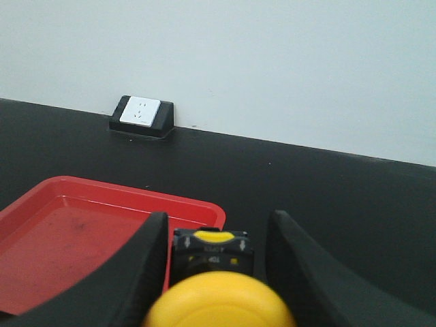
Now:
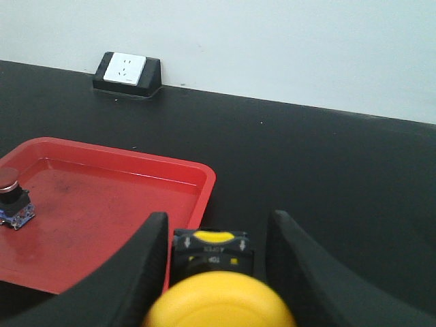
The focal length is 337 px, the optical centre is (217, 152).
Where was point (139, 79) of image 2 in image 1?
[154, 121]
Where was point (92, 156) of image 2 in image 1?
[108, 194]
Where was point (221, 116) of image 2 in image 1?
[231, 157]
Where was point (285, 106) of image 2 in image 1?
[293, 148]
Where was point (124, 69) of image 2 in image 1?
[139, 112]
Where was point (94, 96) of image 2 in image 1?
[110, 136]
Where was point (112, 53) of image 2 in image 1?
[128, 97]
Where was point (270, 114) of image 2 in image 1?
[278, 155]
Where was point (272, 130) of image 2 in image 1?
[280, 171]
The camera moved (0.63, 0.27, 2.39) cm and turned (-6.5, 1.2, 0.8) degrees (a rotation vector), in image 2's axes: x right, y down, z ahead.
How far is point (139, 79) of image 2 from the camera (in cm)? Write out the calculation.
Same point in image 1: (154, 121)
Lens distortion: small
Without the rotation = (154, 121) rotated by (6.5, -1.2, -0.8) degrees = (145, 83)
Disparity in x = 145 − 139 = 6 px, too small to triangulate
Depth by eye ≈ 82.3 cm
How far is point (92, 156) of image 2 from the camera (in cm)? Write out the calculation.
Same point in image 1: (108, 194)
Lens distortion: small
Without the rotation = (108, 194) rotated by (6.5, -1.2, -0.8) degrees = (101, 157)
Disparity in x = 101 − 92 = 9 px, too small to triangulate
Depth by eye ≈ 57.0 cm
